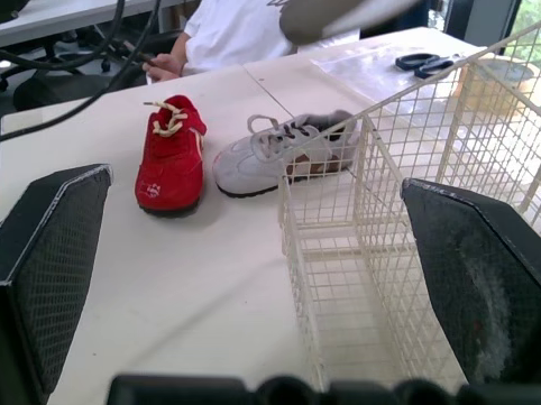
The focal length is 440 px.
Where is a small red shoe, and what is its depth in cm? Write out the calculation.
Pixel: (170, 178)
Edge pixels: (143, 154), (201, 157)
Size in pixels = sqrt((201 - 143)**2 + (157 - 154)**2) = 58 px
True size ~ 6.1 cm
Depth = focal length * true size / size in pixels = 440 * 6.1 / 58 = 46.3 cm
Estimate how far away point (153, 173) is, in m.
0.449
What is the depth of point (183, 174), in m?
0.445
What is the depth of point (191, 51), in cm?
102.3
